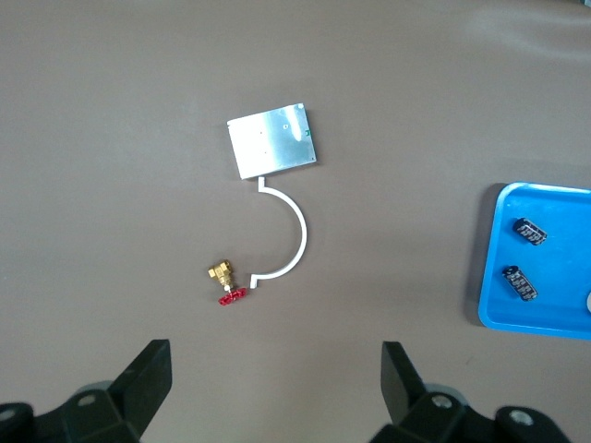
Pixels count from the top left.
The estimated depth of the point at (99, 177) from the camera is 0.640 m.
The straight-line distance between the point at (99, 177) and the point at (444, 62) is 0.642 m.
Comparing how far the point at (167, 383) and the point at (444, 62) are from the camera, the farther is the point at (444, 62).
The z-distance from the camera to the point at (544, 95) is 0.617 m.
